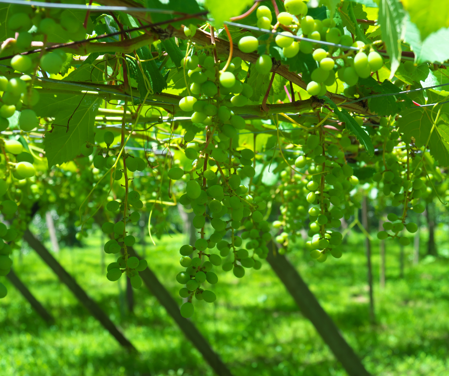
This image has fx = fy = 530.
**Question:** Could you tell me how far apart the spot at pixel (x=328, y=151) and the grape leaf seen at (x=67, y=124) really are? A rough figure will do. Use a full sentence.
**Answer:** Measured point to point, the spot at pixel (x=328, y=151) and the grape leaf seen at (x=67, y=124) are 36 centimetres apart.

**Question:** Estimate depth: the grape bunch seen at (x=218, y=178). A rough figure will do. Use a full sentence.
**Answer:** The camera sees the grape bunch seen at (x=218, y=178) at a depth of 65 centimetres.

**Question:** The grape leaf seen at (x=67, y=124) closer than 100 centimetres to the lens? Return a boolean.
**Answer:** true

